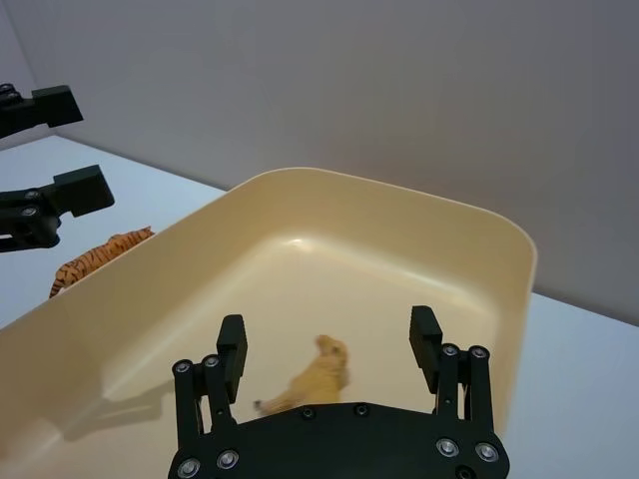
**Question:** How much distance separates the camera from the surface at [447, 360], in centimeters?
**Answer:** 14.9 centimeters

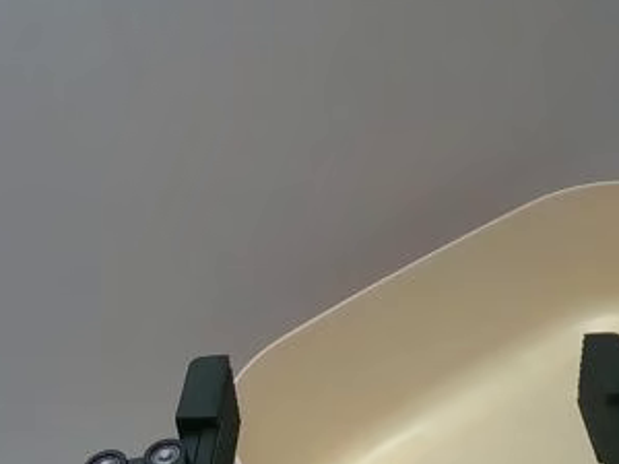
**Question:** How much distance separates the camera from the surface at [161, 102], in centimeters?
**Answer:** 35.3 centimeters

